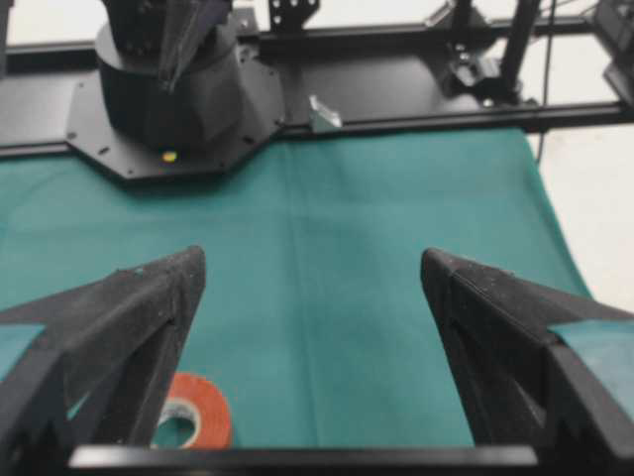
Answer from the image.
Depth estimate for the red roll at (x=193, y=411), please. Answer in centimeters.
That's 41.6 cm.
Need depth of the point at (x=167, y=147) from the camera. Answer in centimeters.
It's 58.1 cm away.
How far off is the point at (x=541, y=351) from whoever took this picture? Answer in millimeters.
Looks like 99 mm.
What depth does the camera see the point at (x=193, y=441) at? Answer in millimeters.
I'd estimate 400 mm.
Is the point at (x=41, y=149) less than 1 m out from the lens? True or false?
True
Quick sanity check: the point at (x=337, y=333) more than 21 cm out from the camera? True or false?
True
